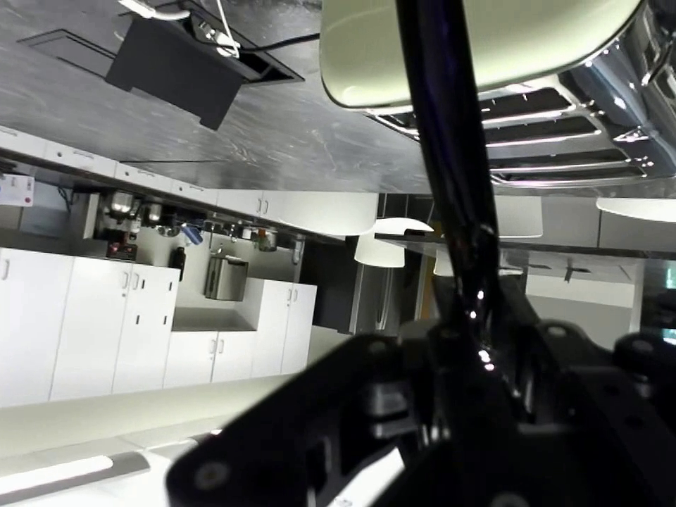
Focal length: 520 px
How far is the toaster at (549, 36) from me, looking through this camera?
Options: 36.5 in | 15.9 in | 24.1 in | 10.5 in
10.5 in

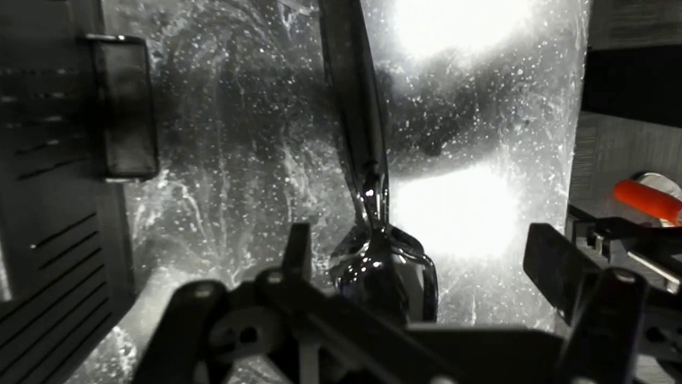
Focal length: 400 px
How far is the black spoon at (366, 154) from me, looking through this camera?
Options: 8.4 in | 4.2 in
8.4 in

